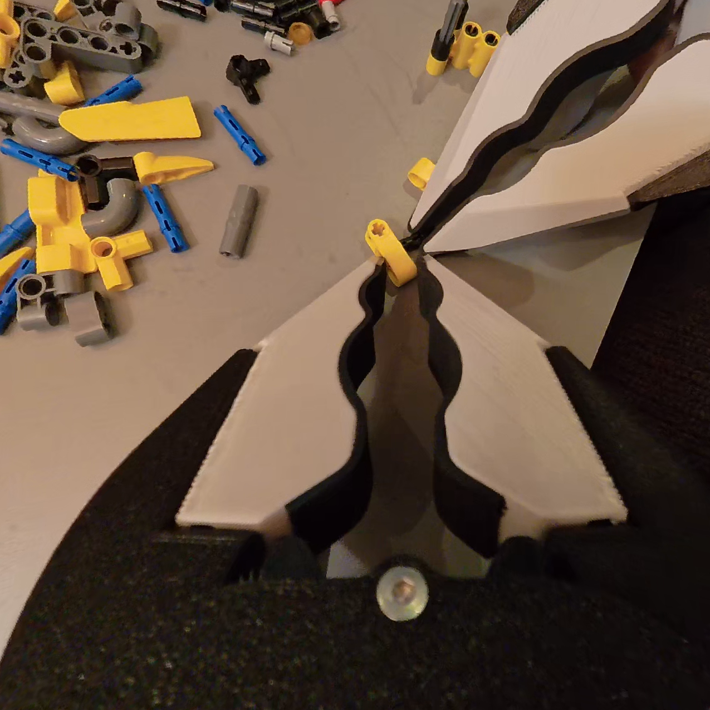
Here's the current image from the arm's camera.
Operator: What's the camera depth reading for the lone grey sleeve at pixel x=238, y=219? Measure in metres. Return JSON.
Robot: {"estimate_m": 0.15}
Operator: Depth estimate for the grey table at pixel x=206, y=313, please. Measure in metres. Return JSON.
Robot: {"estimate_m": 0.15}
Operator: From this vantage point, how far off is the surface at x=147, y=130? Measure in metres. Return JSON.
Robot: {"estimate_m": 0.15}
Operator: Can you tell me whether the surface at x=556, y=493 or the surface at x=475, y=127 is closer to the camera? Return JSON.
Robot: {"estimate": "surface at x=556, y=493"}
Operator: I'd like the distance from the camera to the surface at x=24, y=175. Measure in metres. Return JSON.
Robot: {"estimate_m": 0.15}
